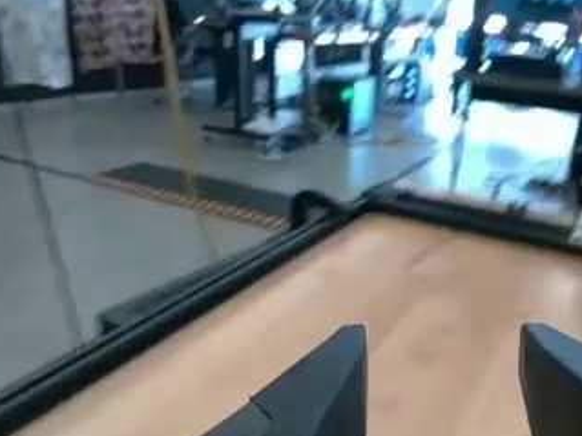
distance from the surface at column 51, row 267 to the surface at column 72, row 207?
around 73cm
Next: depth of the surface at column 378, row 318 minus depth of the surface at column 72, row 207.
around -271cm
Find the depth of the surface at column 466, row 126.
around 139cm
